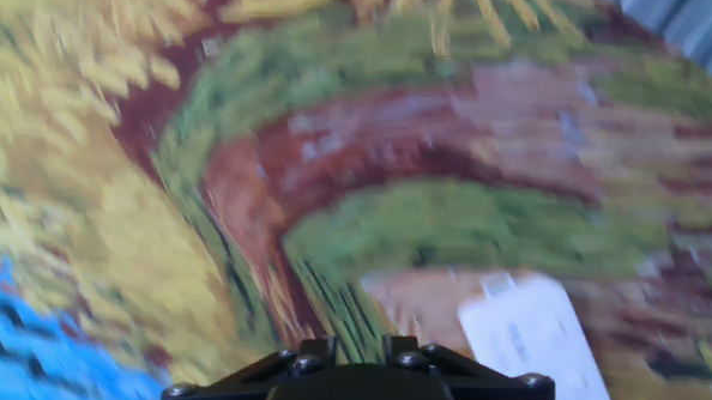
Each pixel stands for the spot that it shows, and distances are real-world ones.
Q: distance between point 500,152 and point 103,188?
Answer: 11.5 inches.
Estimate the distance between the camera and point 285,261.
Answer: 15.7 inches.
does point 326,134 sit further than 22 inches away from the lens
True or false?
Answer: False.
